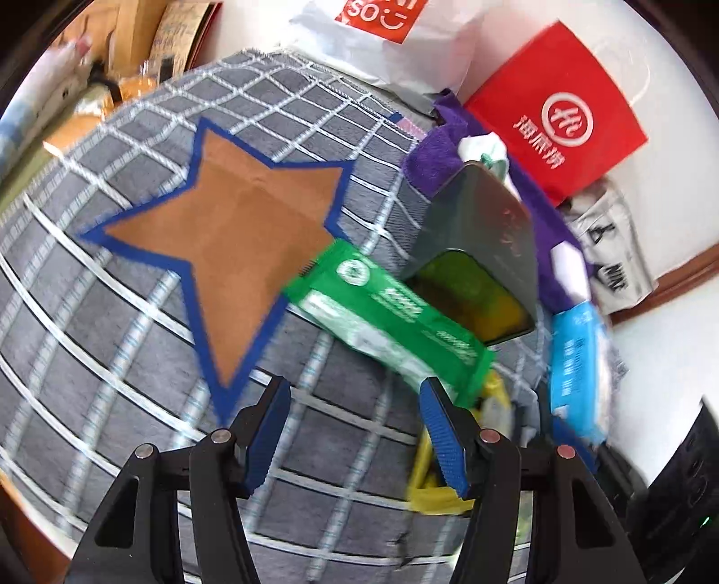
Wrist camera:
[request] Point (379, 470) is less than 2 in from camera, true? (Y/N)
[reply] N
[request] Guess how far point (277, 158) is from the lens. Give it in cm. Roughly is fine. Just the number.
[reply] 16
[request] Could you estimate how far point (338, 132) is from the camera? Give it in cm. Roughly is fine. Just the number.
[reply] 21
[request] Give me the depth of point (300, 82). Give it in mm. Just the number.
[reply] 209
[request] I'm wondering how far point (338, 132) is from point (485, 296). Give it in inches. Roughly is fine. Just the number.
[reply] 7
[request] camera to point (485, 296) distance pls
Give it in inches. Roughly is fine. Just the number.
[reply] 6
